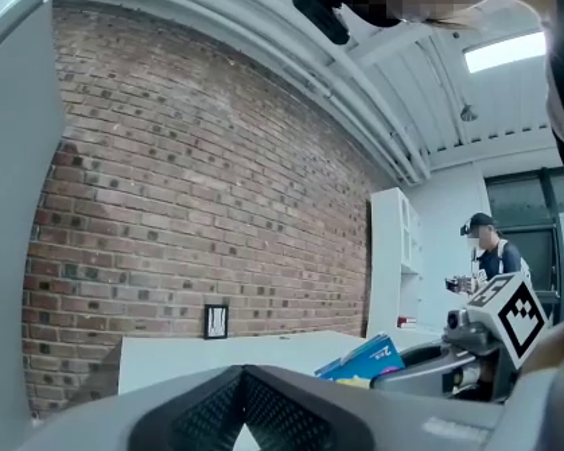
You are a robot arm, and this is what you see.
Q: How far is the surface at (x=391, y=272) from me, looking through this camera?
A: 159.7 centimeters
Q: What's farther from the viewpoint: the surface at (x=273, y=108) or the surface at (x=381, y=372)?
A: the surface at (x=273, y=108)
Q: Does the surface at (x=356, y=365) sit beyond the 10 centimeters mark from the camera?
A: yes
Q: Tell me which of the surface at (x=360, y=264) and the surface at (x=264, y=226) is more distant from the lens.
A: the surface at (x=360, y=264)
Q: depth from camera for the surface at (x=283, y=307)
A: 106.1 centimeters
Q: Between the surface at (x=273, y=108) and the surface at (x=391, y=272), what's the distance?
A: 150.2 centimeters
